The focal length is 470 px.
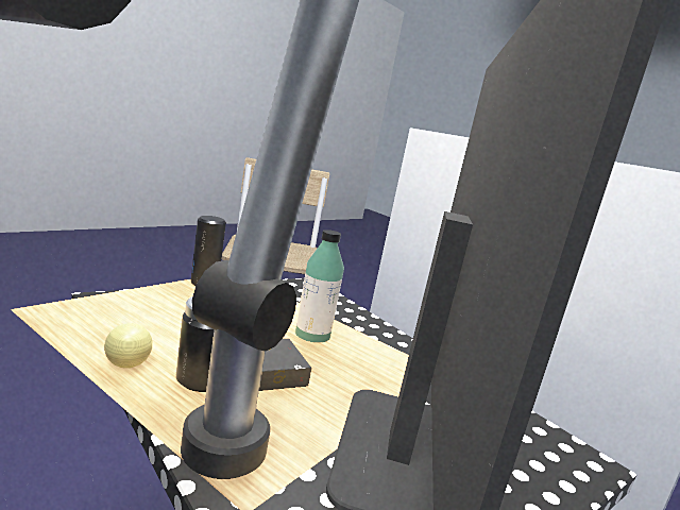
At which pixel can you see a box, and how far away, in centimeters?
[284, 368], 62.4 centimeters

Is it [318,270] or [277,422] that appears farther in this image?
[318,270]

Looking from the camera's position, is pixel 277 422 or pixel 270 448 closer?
pixel 270 448

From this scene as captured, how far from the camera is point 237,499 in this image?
0.437 metres

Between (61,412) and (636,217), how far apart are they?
1.732 meters

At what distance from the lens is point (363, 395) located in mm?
632

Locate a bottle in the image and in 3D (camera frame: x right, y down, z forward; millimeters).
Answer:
[321, 290], at (-30, 57, 756)

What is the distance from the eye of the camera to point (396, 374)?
28.64 inches

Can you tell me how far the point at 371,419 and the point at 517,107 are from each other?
0.398 m

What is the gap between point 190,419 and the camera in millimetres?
480

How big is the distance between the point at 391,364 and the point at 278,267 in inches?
15.05

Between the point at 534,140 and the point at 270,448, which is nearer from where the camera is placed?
the point at 534,140

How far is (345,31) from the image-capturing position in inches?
16.67

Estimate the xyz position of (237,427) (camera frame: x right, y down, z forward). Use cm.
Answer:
(-10.0, 16.8, 46.3)

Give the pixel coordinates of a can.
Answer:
(207,244)

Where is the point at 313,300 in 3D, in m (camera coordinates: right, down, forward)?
(-0.042, 0.073, 0.762)

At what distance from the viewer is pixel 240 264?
1.401 ft

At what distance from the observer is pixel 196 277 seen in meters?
0.910

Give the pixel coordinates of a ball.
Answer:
(128, 345)

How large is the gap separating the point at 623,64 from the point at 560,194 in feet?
0.181

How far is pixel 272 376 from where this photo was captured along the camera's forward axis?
61.6cm
